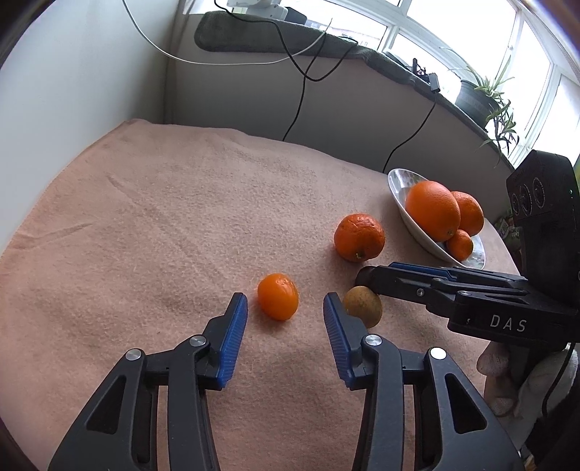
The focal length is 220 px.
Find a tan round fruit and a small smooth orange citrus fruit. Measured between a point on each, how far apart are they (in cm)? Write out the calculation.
Tan round fruit: pixel (361, 303), depth ≈ 13.2 cm
Small smooth orange citrus fruit: pixel (276, 290), depth ≈ 12.5 cm
Offset across the image ≈ 5.5 cm
Depth offset = 13.2 − 12.5 = 0.7 cm
Straight-line distance = √(offset across the image² + depth offset²) = √(5.5² + 0.7²) = 5.5 cm
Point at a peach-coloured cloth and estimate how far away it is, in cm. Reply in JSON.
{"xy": [137, 246], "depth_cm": 13.1}
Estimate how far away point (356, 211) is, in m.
0.23
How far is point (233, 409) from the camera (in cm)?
8.7
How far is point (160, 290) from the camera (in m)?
0.12
